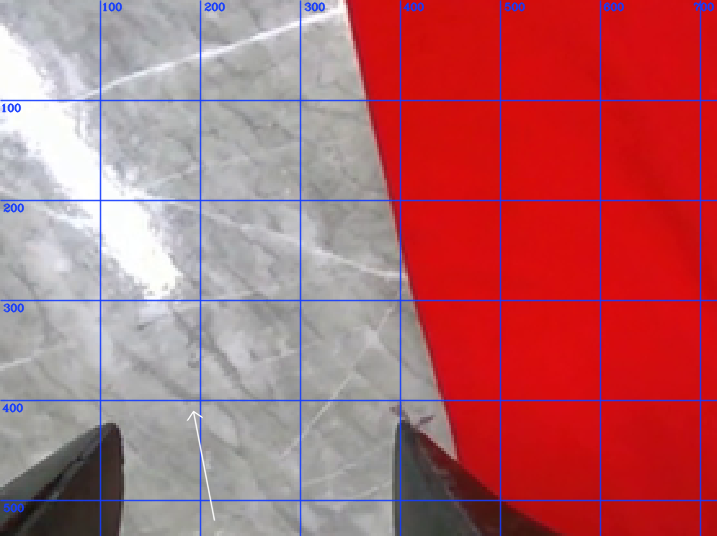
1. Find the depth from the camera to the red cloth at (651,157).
24.1 centimeters
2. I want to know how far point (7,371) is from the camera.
27.4 centimeters
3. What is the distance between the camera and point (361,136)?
26.0 centimeters
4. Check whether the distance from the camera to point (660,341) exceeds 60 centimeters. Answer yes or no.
No
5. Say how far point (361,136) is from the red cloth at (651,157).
8.2 centimeters
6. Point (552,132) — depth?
24.6 centimeters
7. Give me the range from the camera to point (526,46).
24.4 centimeters
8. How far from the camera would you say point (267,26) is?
26.4 centimeters
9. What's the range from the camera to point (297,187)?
26.3 centimeters
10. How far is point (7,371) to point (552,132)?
18.9 centimeters
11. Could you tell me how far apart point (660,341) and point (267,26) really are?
14.8 centimeters
